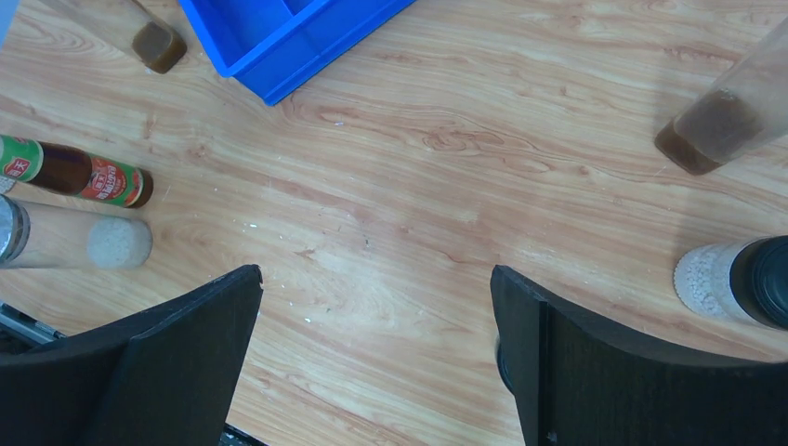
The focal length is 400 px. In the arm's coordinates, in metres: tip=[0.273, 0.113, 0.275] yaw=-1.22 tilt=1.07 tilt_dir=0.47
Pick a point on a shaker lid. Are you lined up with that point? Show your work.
Shaker lid: at (759, 271)
Going straight down, the gripper lands at: (444, 288)
Gap right in the picture ≈ 0.208 m
Gap up in the picture ≈ 0.007 m
Picture right, in the arm's axes = (cos(yaw), sin(yaw)) = (cos(-1.22), sin(-1.22)) = (0.344, -0.939)
Picture up, in the arm's axes = (-sin(yaw), cos(yaw)) = (0.939, 0.344)
Move = gap right × picture right + gap up × picture up = 0.208 × (0.344, -0.939) + 0.007 × (0.939, 0.344) = (0.078, -0.193) m
Target = tip + move = (0.273, 0.113) + (0.078, -0.193) = (0.351, -0.080) m
Distance to move = √(0.078² + (-0.193)²) = 0.208 m
Lined up (within 0.02 m)? 0.208 ≥ 0.02, so no
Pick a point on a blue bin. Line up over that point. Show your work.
Blue bin: at (271, 41)
Going straight down, the gripper lands at: (444, 288)
Gap right in the picture ≈ -0.150 m
Gap up in the picture ≈ 0.235 m
Picture right, in the arm's axes = (cos(yaw), sin(yaw)) = (cos(-1.22), sin(-1.22)) = (0.344, -0.939)
Picture up, in the arm's axes = (-sin(yaw), cos(yaw)) = (0.939, 0.344)
Move = gap right × picture right + gap up × picture up = -0.150 × (0.344, -0.939) + 0.235 × (0.939, 0.344) = (0.169, 0.222) m
Target = tip + move = (0.273, 0.113) + (0.169, 0.222) = (0.442, 0.335) m
Distance to move = √(0.169² + 0.222²) = 0.279 m
Already lined up (within 0.02 m)? 0.279 ≥ 0.02, so no
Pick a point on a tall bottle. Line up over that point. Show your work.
Tall bottle: at (53, 166)
Going straight down, the gripper lands at: (444, 288)
Gap right in the picture ≈ -0.367 m
Gap up in the picture ≈ 0.117 m
Picture right, in the arm's axes = (cos(yaw), sin(yaw)) = (cos(-1.22), sin(-1.22)) = (0.344, -0.939)
Picture up, in the arm's axes = (-sin(yaw), cos(yaw)) = (0.939, 0.344)
Move = gap right × picture right + gap up × picture up = -0.367 × (0.344, -0.939) + 0.117 × (0.939, 0.344) = (-0.016, 0.385) m
Target = tip + move = (0.273, 0.113) + (-0.016, 0.385) = (0.257, 0.498) m
Distance to move = √((-0.016)² + 0.385²) = 0.385 m
Already lined up (within 0.02 m)? 0.385 ≥ 0.02, so no
